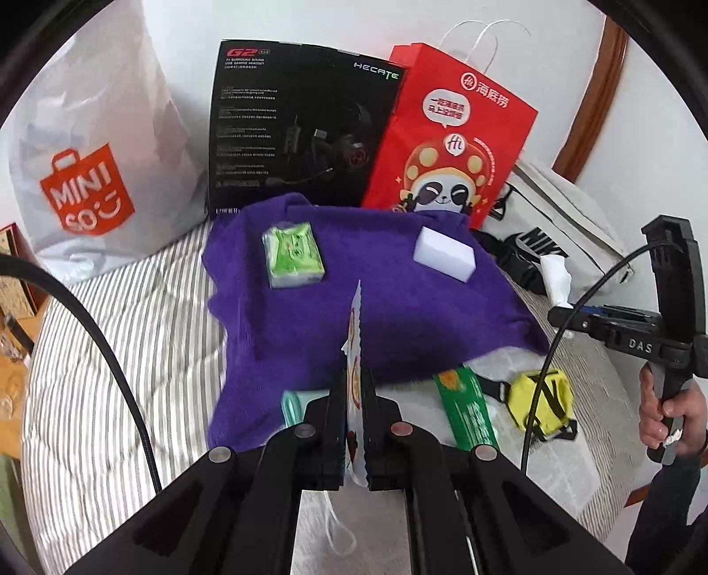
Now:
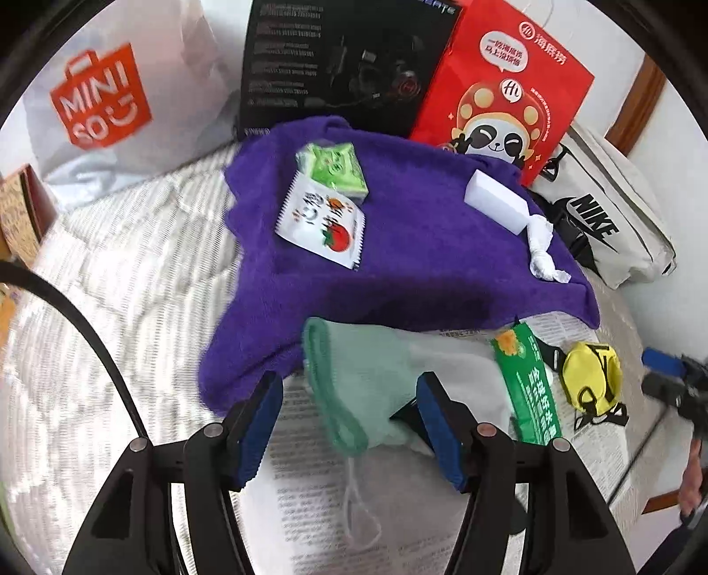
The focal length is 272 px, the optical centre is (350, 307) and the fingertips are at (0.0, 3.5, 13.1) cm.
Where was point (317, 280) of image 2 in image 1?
[289, 357]
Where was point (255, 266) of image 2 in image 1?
[239, 354]
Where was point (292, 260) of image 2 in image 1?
[268, 342]
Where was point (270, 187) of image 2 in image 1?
[243, 278]
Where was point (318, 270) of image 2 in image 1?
[289, 349]
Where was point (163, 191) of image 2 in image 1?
[151, 274]
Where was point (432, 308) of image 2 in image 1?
[386, 365]
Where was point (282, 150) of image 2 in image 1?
[249, 237]
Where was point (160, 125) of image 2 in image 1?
[141, 214]
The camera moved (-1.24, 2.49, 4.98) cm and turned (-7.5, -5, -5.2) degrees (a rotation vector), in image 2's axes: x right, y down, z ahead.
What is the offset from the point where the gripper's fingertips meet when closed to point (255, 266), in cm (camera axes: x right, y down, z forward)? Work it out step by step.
Match in image 1: (239, 354)
Lens distortion: too large to triangulate
Depth ≈ 13.7 cm
Right of the camera ≈ -5.0 cm
Down from the camera ≈ -2.1 cm
From the fingertips = (right, down, depth) − fingertips = (-5.0, -2.1, 13.7) − (0.0, 3.5, 13.1) = (-5.0, -5.6, 0.6) cm
Between the fingers? no
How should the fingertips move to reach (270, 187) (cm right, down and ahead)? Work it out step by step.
Match in image 1: (243, 278)
Lens distortion: too large to triangulate
Depth ≈ 17.3 cm
Right of the camera ≈ -5.7 cm
Down from the camera ≈ -8.5 cm
From the fingertips = (right, down, depth) − fingertips = (-5.7, -8.5, 17.3) − (0.0, 3.5, 13.1) = (-5.7, -12.0, 4.2) cm
Between the fingers? no
